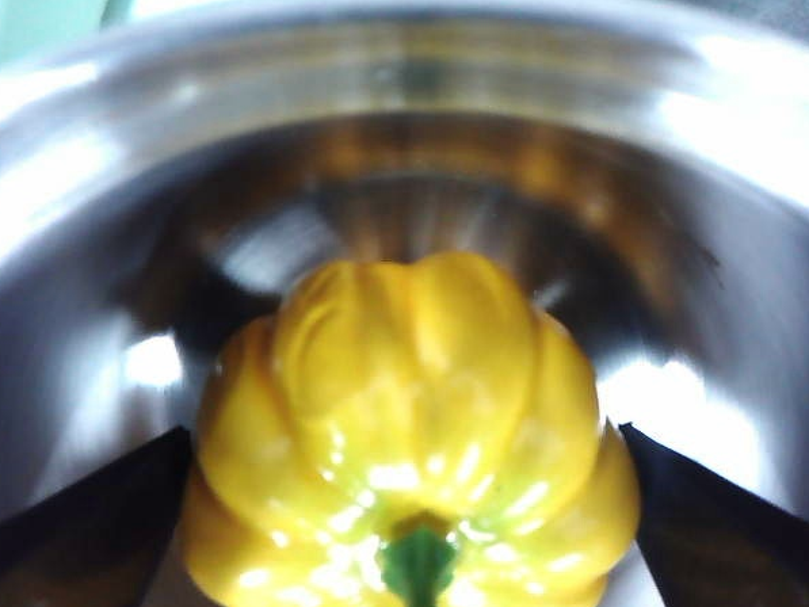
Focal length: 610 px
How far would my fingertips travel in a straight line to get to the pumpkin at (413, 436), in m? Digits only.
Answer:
0.042
